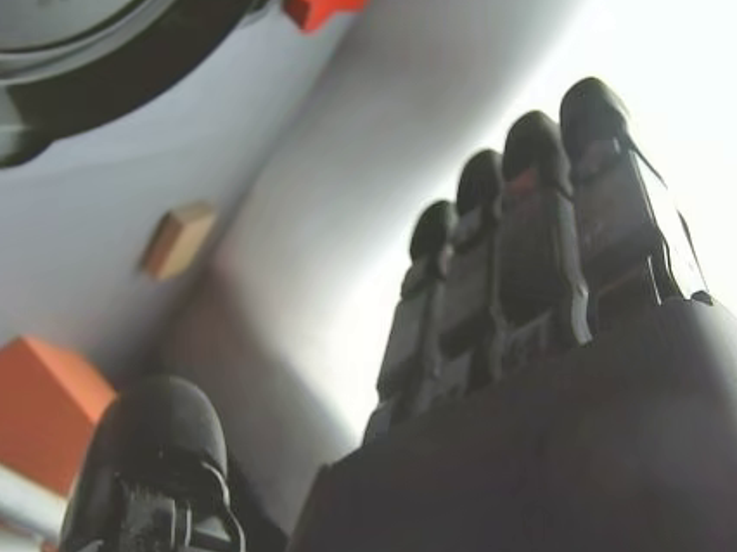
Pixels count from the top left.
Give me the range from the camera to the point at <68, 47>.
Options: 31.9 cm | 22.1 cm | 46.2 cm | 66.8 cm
22.1 cm

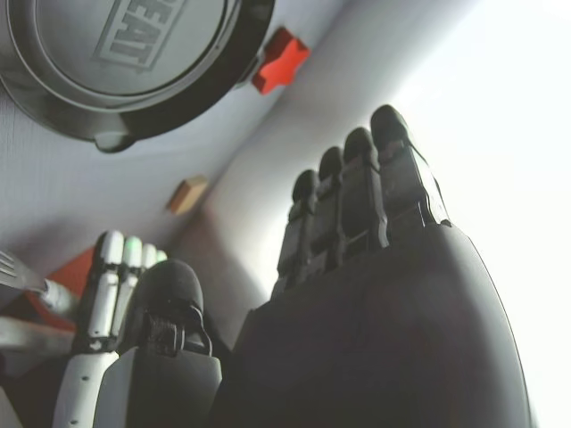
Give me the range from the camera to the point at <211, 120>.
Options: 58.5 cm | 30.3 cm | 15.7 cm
30.3 cm

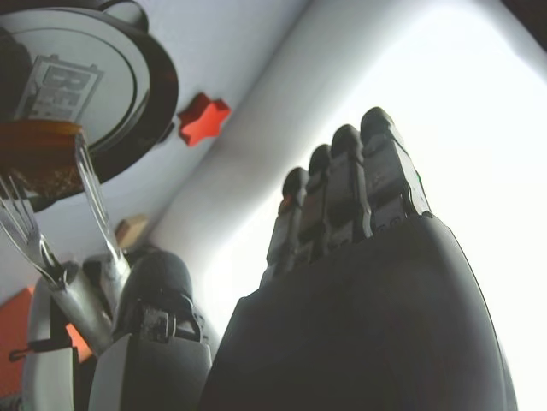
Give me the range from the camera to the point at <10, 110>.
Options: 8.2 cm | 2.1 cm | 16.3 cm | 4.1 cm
16.3 cm

